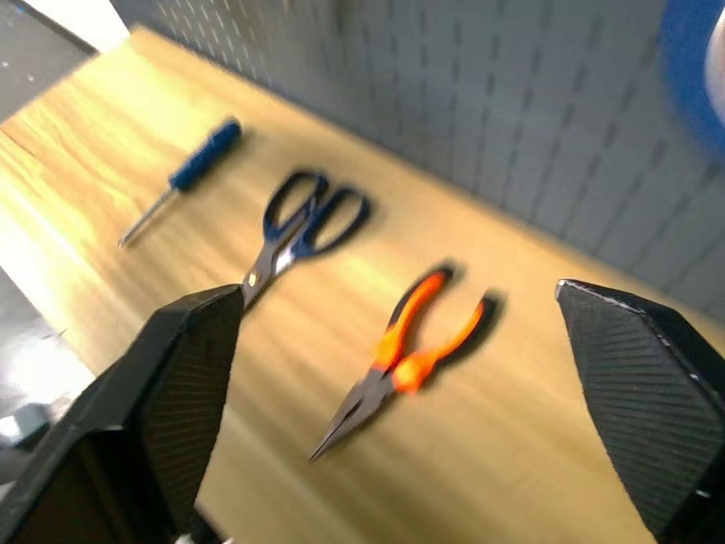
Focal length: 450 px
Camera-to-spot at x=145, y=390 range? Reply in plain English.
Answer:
The estimated depth of the spot at x=145, y=390 from the camera is 0.062 meters.
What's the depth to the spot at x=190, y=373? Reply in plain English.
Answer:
The distance from the camera to the spot at x=190, y=373 is 0.073 meters.
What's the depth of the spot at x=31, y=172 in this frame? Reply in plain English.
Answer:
The depth at the spot at x=31, y=172 is 0.460 meters.
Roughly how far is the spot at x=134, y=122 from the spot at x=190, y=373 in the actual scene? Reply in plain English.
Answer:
distance from the spot at x=134, y=122 to the spot at x=190, y=373 is roughly 0.482 meters
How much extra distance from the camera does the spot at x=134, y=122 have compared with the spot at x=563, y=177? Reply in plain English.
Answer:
The depth gap between the spot at x=563, y=177 and the farther spot at x=134, y=122 is 0.196 meters.
